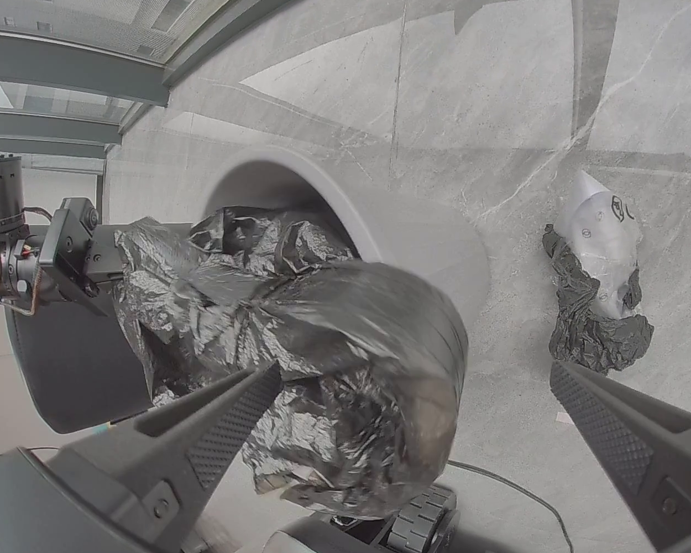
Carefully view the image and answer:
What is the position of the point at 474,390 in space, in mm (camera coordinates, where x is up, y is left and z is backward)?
(-155, -161, -347)

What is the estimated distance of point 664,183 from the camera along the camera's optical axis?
0.524ft

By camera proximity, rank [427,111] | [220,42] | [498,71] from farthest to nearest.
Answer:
[220,42] > [427,111] > [498,71]

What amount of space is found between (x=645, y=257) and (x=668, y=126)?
0.466 ft

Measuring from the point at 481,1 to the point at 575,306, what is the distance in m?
0.389

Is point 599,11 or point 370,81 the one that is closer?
point 599,11

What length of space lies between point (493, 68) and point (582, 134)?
0.443 feet

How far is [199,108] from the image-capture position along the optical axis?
2.586 feet

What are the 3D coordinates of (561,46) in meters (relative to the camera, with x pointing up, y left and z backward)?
(0.252, -0.231, -0.192)

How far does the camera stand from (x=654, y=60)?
12.8 centimetres

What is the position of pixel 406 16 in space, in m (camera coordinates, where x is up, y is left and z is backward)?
(0.377, -0.072, -0.309)

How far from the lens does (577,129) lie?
0.209 m

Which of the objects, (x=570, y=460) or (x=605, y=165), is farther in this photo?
(x=570, y=460)

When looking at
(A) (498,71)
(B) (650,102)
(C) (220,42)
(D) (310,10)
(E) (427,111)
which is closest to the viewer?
(B) (650,102)

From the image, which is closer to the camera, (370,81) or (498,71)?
(498,71)

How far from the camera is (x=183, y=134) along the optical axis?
881 mm

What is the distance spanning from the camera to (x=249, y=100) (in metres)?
0.589

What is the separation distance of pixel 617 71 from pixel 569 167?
0.416ft

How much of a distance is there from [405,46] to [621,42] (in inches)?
11.30

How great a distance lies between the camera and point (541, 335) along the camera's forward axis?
279mm

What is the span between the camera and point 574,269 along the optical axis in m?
0.195

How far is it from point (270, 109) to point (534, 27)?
1.665 ft

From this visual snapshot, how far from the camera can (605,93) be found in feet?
0.583
